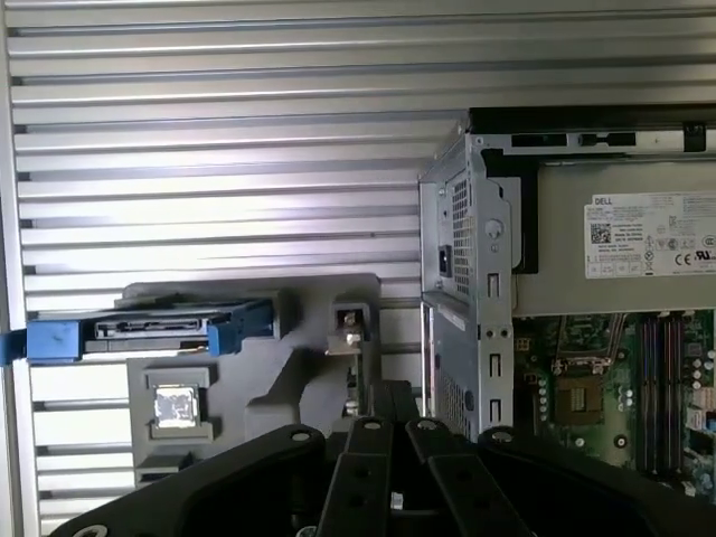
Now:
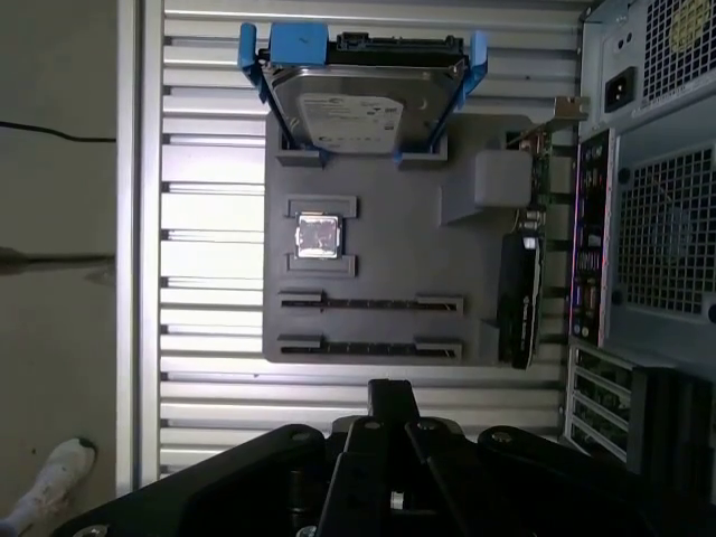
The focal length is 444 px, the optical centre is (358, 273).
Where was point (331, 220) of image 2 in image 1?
[187, 393]
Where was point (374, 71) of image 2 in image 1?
[131, 352]
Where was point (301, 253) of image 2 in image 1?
[161, 424]
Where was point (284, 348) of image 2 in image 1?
hidden
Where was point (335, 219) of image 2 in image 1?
[190, 391]
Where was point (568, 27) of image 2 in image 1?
[409, 183]
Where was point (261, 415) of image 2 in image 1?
out of view
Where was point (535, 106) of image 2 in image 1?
[382, 262]
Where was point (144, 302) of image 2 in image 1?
[22, 471]
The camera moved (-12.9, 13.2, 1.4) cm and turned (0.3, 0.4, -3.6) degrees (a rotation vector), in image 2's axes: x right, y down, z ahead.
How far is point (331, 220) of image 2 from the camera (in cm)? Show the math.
In image 1: (187, 393)
Lens distortion: small
Corrected for the turn = (187, 393) rotated by (-0.3, -0.4, 3.6) degrees = (176, 385)
Shift in y = 385 - 220 = 165 px
Pixels from centre = 385 - 273 = 112 px
Depth = (focal length * move down - pixels from centre * move ahead) / shift = (444 * 13.2 - 112 * 1.4) / 165 = (5860.8 - 156.8) / 165 = 5704 / 165 = 34.6 cm
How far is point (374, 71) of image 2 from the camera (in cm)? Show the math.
In image 1: (131, 352)
Lens distortion: small
Corrected for the turn = (131, 352) rotated by (-0.3, -0.4, 3.6) degrees = (122, 340)
Shift in y = 340 - 71 = 269 px
Pixels from centre = 340 - 273 = 67 px
Depth = (focal length * move down - pixels from centre * move ahead) / shift = (444 * 13.2 - 67 * 1.4) / 269 = (5860.8 - 93.8) / 269 = 5767 / 269 = 21.4 cm
